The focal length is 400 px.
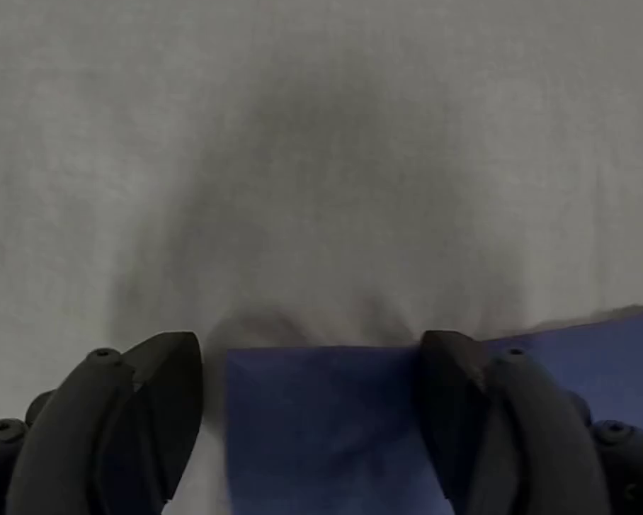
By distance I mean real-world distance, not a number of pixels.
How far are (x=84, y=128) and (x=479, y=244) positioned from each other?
0.142 metres

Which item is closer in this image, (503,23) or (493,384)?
(493,384)

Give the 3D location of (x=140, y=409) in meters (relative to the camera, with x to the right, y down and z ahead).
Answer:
(-0.038, 0.035, 0.080)

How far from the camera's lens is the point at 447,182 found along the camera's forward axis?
123 millimetres

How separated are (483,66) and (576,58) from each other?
0.050 meters

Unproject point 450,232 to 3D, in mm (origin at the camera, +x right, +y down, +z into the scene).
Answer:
(39, -7, 120)

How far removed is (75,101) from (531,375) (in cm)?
17.1

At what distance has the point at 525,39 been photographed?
0.136m

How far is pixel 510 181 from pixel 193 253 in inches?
4.10

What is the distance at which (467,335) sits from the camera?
11.2 cm

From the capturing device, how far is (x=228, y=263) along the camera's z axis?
0.117 metres

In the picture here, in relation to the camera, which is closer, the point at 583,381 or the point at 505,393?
the point at 505,393

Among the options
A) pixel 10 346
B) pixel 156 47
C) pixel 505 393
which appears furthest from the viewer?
pixel 156 47

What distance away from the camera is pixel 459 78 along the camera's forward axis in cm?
13.1

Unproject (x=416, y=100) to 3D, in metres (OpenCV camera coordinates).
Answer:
(0.034, -0.053, 0.129)

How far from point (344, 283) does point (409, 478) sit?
0.211 ft

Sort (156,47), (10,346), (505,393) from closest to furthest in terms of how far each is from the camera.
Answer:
1. (505,393)
2. (10,346)
3. (156,47)

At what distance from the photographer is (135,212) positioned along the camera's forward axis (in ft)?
0.390

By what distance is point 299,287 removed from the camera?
116mm

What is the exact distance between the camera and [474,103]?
129 millimetres

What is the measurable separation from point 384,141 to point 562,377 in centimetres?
10.0

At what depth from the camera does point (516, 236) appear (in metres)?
0.120

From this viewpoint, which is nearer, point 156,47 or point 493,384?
point 493,384
